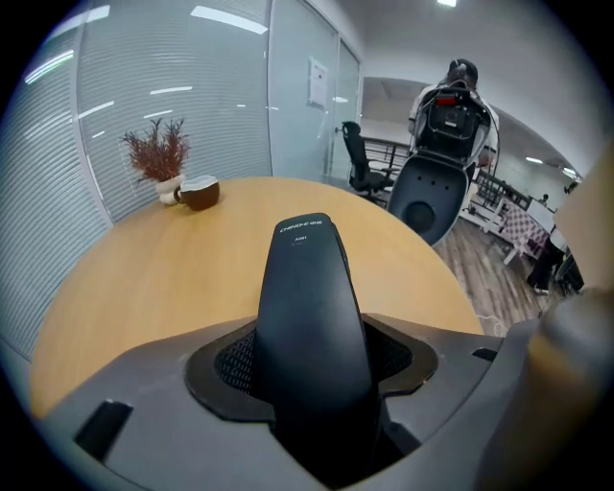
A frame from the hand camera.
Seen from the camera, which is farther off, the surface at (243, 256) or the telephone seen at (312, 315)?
The surface at (243, 256).
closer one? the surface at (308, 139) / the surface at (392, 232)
The surface at (392, 232).
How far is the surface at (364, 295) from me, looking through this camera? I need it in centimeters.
14.4 centimeters.
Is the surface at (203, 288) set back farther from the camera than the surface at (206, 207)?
No.
